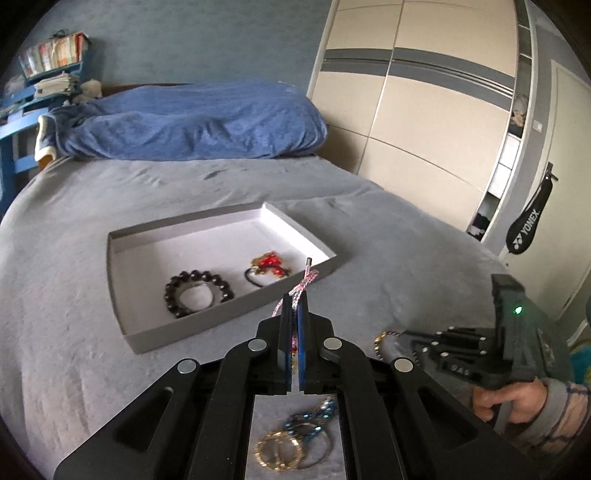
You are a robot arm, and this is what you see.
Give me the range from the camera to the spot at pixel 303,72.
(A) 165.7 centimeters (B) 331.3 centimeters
(A)
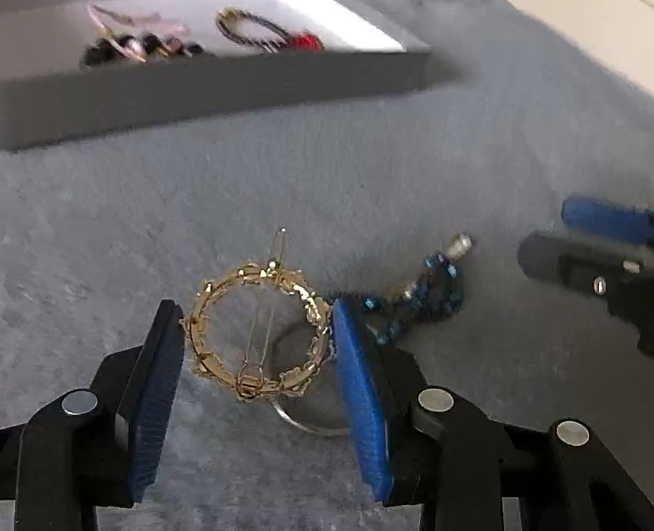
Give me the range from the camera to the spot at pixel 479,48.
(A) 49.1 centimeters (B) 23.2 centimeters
(A)
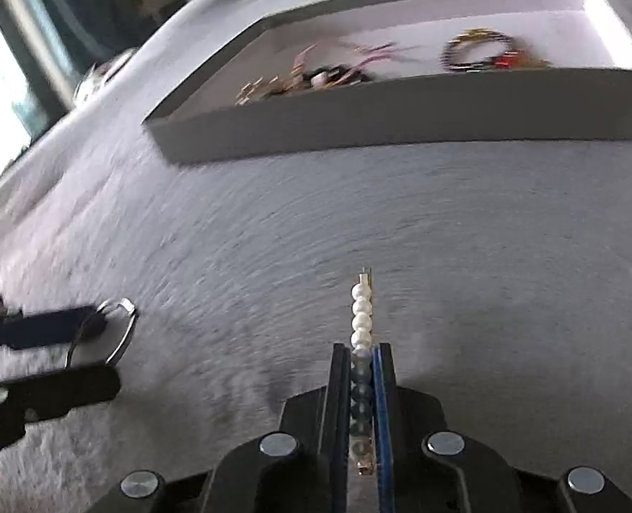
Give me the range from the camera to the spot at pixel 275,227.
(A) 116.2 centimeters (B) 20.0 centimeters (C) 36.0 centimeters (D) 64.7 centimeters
(B)
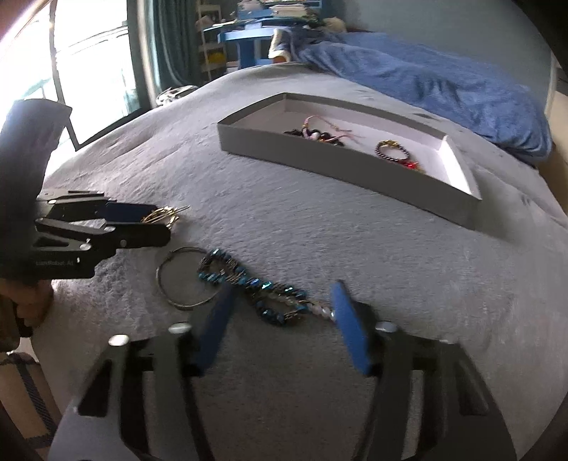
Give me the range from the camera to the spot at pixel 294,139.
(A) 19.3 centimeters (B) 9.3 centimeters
(A)
